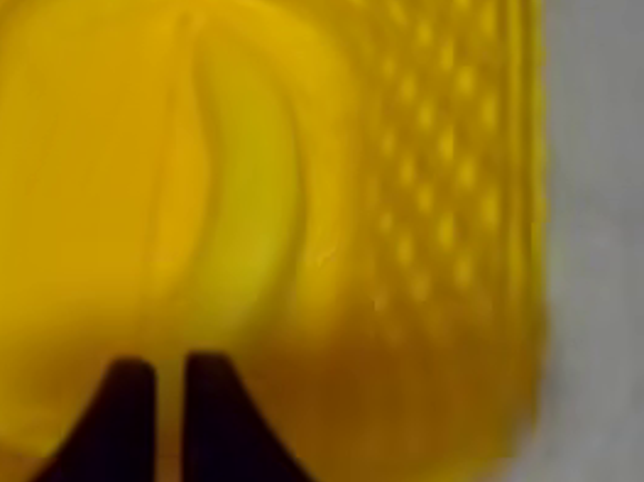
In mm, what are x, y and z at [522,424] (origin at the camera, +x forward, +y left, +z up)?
(193, -42, -38)

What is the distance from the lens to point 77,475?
0.297 ft

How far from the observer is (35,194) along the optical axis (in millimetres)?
294

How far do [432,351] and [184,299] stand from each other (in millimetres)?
84

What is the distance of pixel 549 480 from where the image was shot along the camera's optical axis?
0.30 meters

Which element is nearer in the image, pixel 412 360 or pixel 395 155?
pixel 412 360

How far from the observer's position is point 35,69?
1.009 ft

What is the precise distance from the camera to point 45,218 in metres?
0.29

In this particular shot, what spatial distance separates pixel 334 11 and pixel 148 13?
0.07 metres

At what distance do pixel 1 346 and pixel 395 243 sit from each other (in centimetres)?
12.3

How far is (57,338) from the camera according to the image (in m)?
0.28

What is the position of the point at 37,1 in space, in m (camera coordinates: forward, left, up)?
(0.312, 0.097, 0.083)

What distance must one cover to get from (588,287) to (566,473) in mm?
64

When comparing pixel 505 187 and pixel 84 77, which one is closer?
pixel 505 187

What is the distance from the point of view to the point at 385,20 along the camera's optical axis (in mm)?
304

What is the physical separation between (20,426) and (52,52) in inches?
5.02

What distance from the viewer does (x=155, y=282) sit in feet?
0.95

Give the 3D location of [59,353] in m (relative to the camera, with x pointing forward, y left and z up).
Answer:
(0.278, 0.078, -0.034)

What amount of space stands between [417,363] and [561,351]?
86mm

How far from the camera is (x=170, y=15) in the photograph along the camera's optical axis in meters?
0.32

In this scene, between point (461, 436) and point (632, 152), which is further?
point (632, 152)

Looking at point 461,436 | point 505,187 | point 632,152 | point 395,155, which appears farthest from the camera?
point 632,152

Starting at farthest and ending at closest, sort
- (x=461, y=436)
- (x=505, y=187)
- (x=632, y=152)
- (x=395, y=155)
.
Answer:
1. (x=632, y=152)
2. (x=395, y=155)
3. (x=505, y=187)
4. (x=461, y=436)
